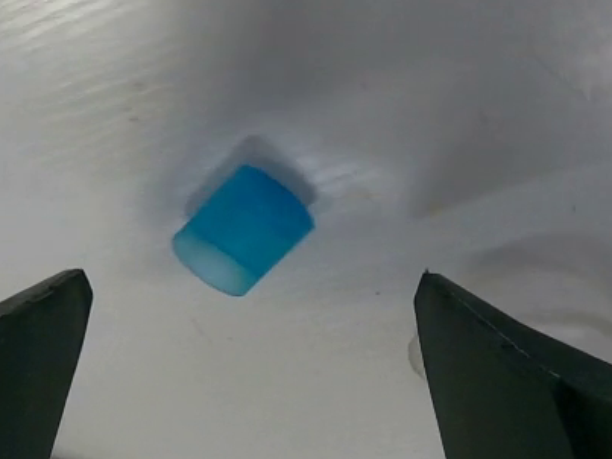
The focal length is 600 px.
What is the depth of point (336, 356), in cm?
19.5
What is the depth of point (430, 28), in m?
0.136
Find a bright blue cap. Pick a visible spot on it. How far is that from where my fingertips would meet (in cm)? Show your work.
Where the fingertips would meet: pixel (249, 288), depth ≈ 14.9 cm
Bright blue cap: pixel (251, 222), depth ≈ 15.6 cm
Ahead = object depth − fingertip depth = 15.6 − 14.9 = 0.7 cm
Right of the fingertips ≈ 0.0 cm
Down from the fingertips ≈ -1.6 cm
Total distance = √(ahead² + right² + down²) = √(0.7² + 0.0² + (-1.6)²) = 1.7 cm
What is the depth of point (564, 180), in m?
0.152
